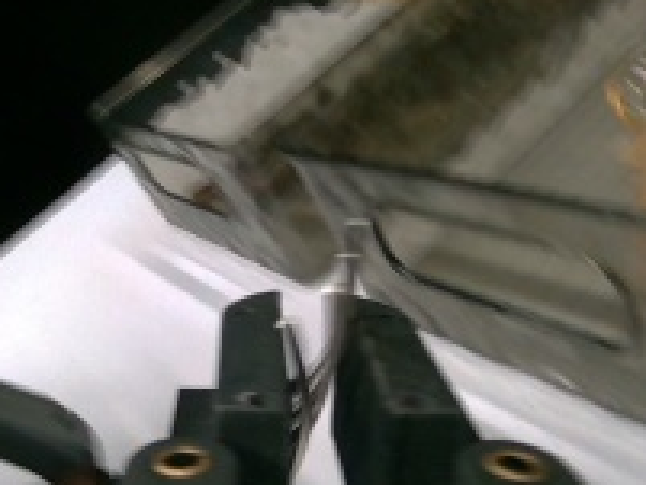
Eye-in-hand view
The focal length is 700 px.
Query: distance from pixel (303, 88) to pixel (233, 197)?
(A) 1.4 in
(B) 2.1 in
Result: B
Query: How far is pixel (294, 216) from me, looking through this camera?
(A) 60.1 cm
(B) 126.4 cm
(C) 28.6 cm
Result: C
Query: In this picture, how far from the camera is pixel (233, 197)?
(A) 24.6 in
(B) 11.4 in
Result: B
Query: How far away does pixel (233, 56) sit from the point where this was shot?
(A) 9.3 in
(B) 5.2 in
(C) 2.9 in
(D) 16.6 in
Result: D
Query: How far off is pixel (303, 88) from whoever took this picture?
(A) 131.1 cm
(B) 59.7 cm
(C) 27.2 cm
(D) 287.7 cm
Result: C
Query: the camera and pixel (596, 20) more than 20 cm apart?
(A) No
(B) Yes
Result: B
